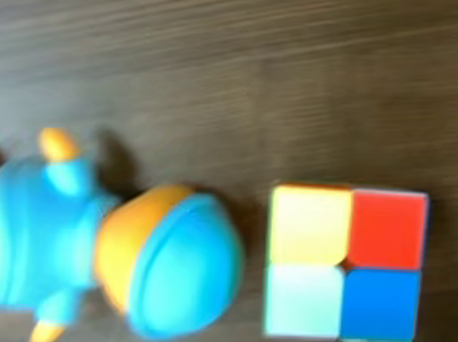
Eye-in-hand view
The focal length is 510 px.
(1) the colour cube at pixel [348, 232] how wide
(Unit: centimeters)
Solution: About 4.9 cm.
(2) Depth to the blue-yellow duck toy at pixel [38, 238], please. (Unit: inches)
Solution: It's about 6.6 in away.
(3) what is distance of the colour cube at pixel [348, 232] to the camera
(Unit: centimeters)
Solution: The camera is 16.3 cm from the colour cube at pixel [348, 232].
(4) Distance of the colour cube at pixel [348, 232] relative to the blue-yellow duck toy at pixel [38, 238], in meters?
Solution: The distance is about 0.101 m.
